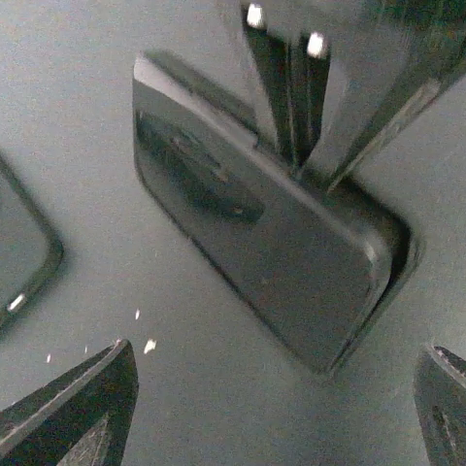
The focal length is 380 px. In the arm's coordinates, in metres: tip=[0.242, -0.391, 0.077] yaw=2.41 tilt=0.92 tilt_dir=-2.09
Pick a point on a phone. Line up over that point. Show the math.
Phone: pixel (252, 223)
Where the gripper would land: (320, 385)
Error right in the picture ≈ -0.016 m
Error up in the picture ≈ 0.053 m
Picture right, in the arm's axes = (cos(yaw), sin(yaw)) = (cos(2.41), sin(2.41)) = (-0.744, 0.668)
Picture up, in the arm's axes = (-sin(yaw), cos(yaw)) = (-0.668, -0.744)
Move = error right × picture right + error up × picture up = -0.016 × (-0.744, 0.668) + 0.053 × (-0.668, -0.744) = (-0.024, -0.050) m
New position = tip + move = (0.242, -0.391) + (-0.024, -0.050) = (0.218, -0.441) m
Length of the move = √((-0.024)² + (-0.050)²) = 0.055 m
Lined up before the move (within 0.02 m)? 0.055 ≥ 0.02, so no
